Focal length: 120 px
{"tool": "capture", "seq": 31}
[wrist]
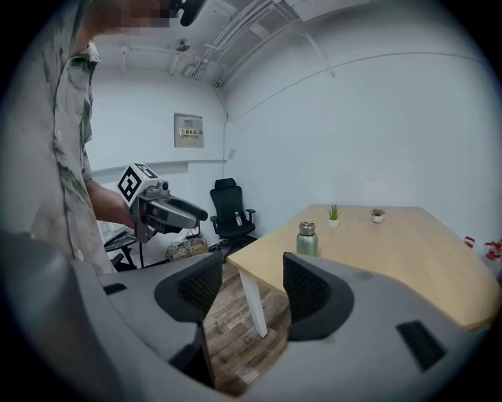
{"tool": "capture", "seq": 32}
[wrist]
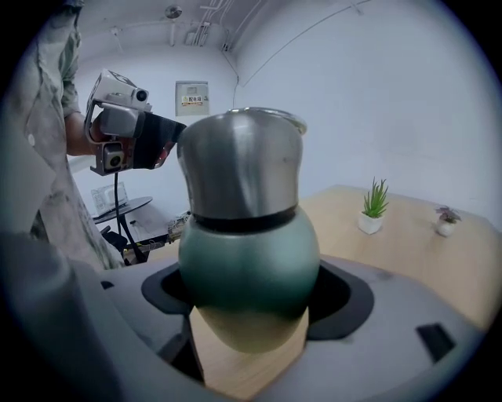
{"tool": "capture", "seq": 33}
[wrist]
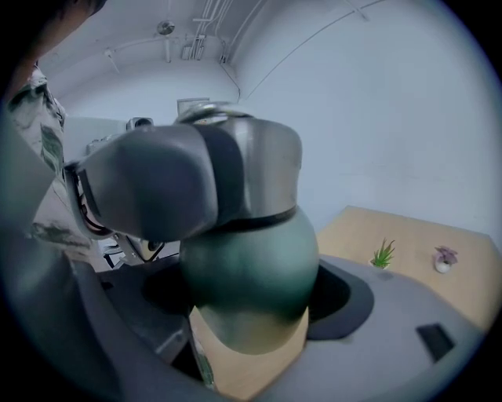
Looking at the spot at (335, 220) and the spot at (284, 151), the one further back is the spot at (335, 220).
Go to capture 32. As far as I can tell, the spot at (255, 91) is one hundred twenty-one centimetres from the camera.
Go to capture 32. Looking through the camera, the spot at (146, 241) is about one hundred forty centimetres away.
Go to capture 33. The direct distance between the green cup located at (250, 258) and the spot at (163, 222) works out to six centimetres.
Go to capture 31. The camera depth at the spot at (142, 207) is eighteen centimetres.
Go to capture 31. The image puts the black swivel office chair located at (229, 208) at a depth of one hundred ninety-four centimetres.
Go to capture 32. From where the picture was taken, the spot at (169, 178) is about one hundred forty-four centimetres away.
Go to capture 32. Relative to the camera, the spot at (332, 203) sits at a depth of forty-three centimetres.
